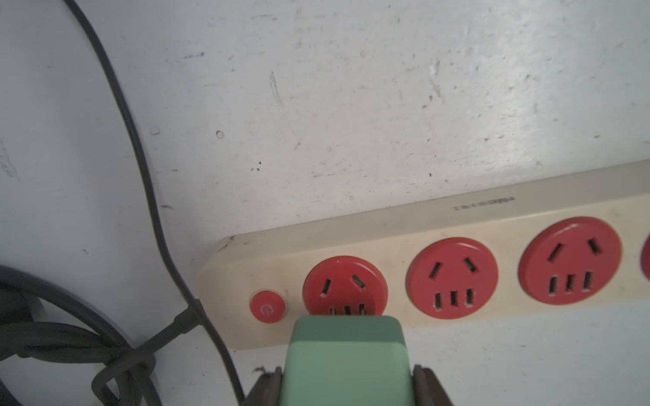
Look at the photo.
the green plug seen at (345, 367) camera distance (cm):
8.4
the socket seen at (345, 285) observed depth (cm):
12.0
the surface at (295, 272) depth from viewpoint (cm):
12.1
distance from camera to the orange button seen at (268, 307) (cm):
12.5
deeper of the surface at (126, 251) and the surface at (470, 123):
surface at (126, 251)
